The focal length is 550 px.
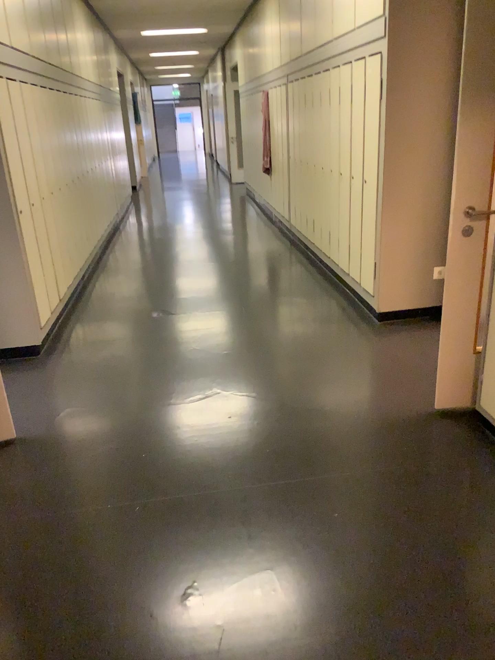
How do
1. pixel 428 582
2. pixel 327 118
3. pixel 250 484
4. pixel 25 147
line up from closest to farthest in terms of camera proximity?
pixel 428 582, pixel 250 484, pixel 25 147, pixel 327 118

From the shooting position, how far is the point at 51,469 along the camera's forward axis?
8.19 feet

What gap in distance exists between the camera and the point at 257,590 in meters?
1.79

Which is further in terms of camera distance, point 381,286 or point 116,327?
point 116,327

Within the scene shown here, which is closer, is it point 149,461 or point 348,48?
point 149,461

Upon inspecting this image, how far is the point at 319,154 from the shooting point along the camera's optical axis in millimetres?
4977

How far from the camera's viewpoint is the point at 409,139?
3.53 metres

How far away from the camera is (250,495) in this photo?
88.6 inches

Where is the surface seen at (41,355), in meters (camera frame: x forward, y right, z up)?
(3.75, -1.41, -0.23)

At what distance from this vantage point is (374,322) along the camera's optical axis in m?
3.96

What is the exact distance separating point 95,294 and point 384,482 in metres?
3.46

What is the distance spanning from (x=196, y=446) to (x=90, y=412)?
2.37 ft

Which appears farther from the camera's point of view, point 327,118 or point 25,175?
point 327,118

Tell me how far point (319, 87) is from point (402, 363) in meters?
2.76

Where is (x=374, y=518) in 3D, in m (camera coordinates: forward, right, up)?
(2.08, 0.49, -0.74)

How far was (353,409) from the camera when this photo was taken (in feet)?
9.31

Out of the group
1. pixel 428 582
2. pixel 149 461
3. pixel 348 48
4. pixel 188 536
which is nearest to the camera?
pixel 428 582

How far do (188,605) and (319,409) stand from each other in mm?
1330

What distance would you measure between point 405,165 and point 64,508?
287 centimetres

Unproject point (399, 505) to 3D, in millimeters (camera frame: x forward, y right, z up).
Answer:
(2135, 599, -714)

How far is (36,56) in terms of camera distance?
4.30 m

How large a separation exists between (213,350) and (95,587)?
1.98 m

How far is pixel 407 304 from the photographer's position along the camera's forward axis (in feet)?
12.8
